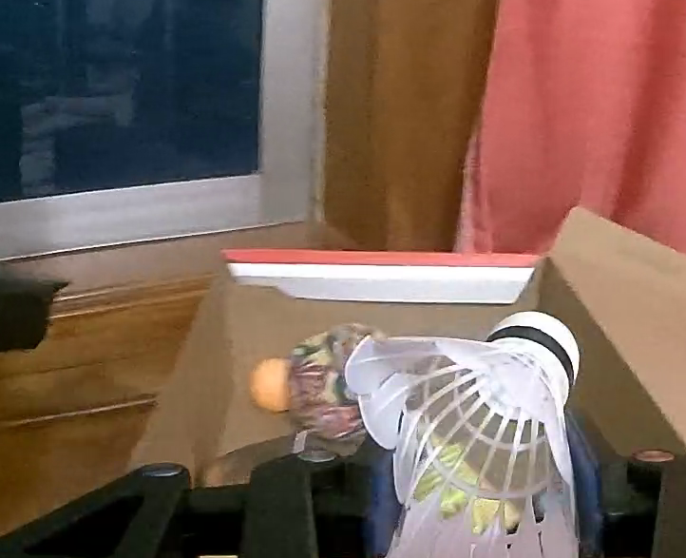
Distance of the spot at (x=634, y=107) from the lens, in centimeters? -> 60.2 cm
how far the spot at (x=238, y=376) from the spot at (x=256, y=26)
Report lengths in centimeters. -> 28.6 cm
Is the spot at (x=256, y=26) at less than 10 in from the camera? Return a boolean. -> false
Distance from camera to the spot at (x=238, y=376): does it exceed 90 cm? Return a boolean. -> false
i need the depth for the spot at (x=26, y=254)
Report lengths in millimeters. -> 555 mm
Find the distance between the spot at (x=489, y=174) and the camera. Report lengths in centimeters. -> 48.4 cm
